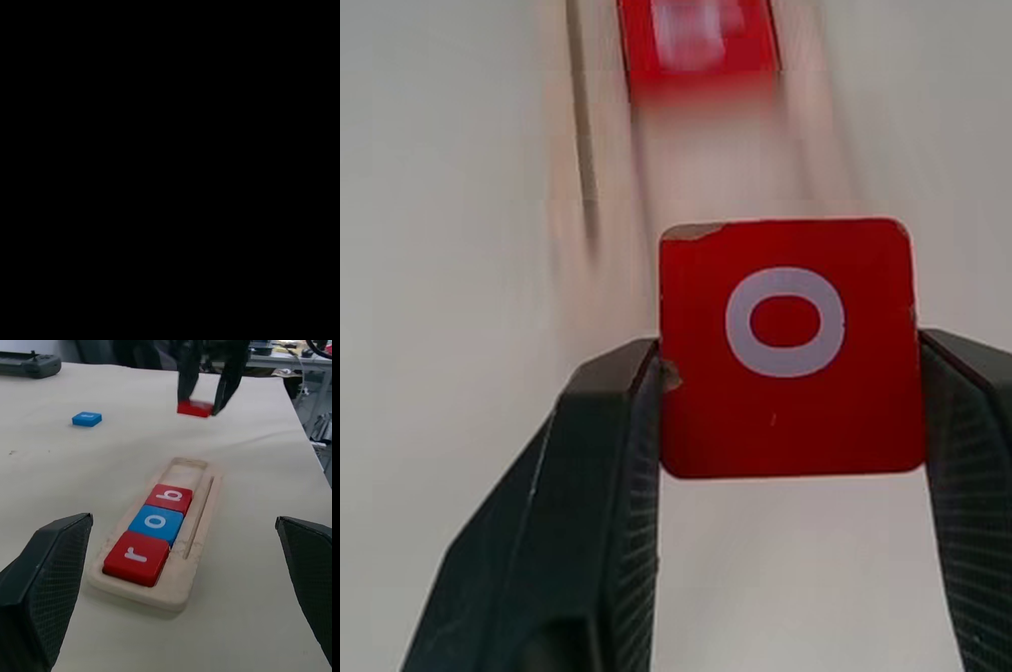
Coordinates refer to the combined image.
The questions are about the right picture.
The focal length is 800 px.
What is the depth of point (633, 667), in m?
0.07
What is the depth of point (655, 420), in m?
0.09
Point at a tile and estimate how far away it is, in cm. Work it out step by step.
Pixel: (784, 342)
Opposite edges: (662, 352), (918, 344)
Span in the image = √((918 − 662)² + (352 − 344)²) = 256 px
Physical span ≈ 3.1 cm
Depth = focal length × physical span ÷ span in the image = 800 × 3.1 ÷ 256 = 9.7 cm
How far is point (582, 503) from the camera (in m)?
0.07
